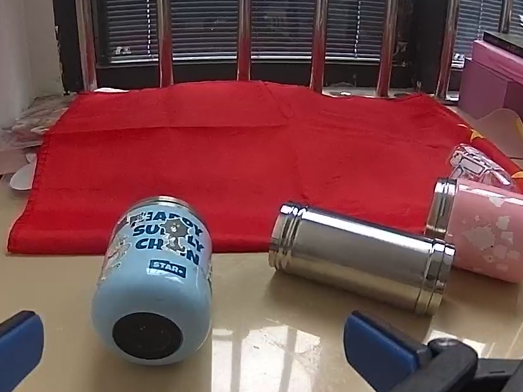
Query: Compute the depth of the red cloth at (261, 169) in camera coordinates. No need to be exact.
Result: 21 in
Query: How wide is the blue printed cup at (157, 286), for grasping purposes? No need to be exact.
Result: 3 in
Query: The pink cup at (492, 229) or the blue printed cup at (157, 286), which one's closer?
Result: the blue printed cup
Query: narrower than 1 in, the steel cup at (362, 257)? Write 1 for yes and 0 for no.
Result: 0
